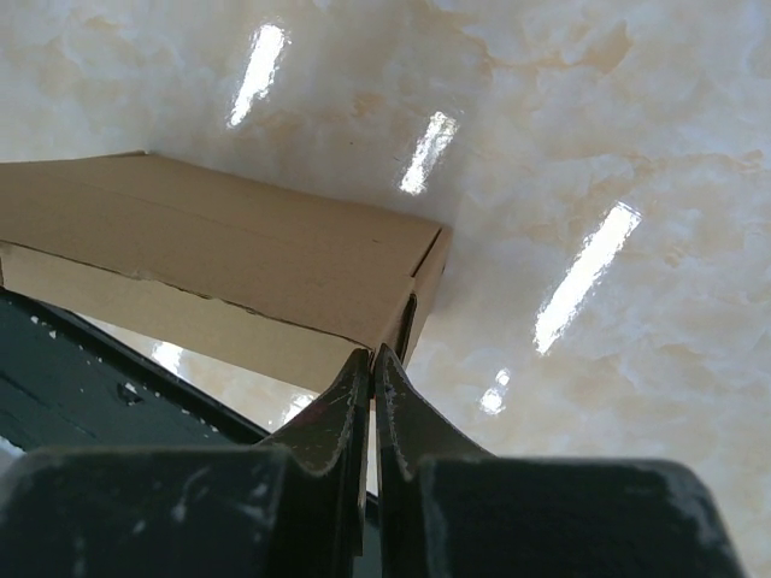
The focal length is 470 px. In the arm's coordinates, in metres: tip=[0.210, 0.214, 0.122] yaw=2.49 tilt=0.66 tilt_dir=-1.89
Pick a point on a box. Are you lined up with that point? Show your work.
Box: at (269, 279)
Going straight down, the gripper lands at: (391, 330)
Offset right in the picture ≈ -0.040 m
Offset up in the picture ≈ 0.020 m
Picture right, in the arm's axes = (cos(yaw), sin(yaw)) = (cos(2.49), sin(2.49)) = (-0.795, 0.606)
Picture up, in the arm's axes = (-sin(yaw), cos(yaw)) = (-0.606, -0.795)
Move = offset right × picture right + offset up × picture up = -0.040 × (-0.795, 0.606) + 0.020 × (-0.606, -0.795) = (0.020, -0.040) m
New position = tip + move = (0.210, 0.214) + (0.020, -0.040) = (0.230, 0.174) m
Length of the move = √(0.020² + (-0.040)²) = 0.045 m
Lined up (within 0.02 m)? 0.045 ≥ 0.02, so no
